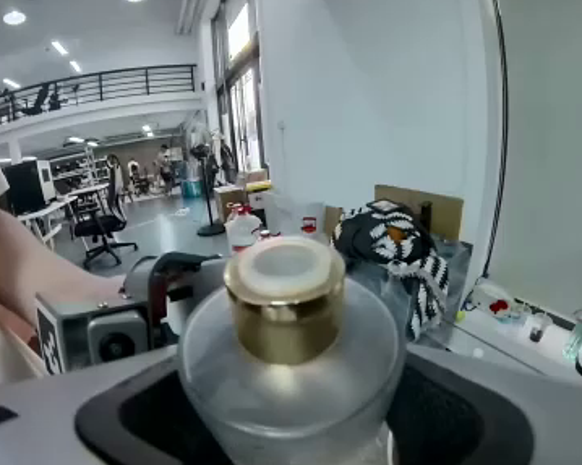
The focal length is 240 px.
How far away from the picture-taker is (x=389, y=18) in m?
1.120

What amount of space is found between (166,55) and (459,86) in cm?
748.5

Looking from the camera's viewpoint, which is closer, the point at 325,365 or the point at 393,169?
the point at 325,365

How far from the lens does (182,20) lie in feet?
16.039

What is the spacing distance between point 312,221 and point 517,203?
4.348 ft

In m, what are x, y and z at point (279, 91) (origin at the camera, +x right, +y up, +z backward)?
(-0.125, 1.538, -2.450)

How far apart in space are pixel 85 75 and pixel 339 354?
8128 mm

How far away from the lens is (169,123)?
622.1 centimetres

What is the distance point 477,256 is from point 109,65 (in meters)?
8.238

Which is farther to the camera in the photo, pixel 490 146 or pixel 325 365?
pixel 490 146

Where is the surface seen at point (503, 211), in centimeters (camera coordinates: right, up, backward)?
(113.4, 11.1, -106.4)

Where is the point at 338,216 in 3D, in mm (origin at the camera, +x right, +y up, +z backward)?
(378, 130, -1945)

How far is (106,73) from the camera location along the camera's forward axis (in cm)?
485.9

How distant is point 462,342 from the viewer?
1196 millimetres

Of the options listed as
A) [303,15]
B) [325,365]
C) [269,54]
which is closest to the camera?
[325,365]

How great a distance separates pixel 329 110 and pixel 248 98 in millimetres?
2736

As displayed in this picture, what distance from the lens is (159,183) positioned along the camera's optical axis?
608.4 centimetres

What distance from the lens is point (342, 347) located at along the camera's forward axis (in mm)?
62

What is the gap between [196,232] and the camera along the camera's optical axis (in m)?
3.187

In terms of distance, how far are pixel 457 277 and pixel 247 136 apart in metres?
4.262

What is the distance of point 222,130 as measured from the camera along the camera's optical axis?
5476 millimetres

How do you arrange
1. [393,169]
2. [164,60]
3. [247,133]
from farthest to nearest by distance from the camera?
[164,60], [247,133], [393,169]

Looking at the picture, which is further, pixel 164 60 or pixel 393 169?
pixel 164 60
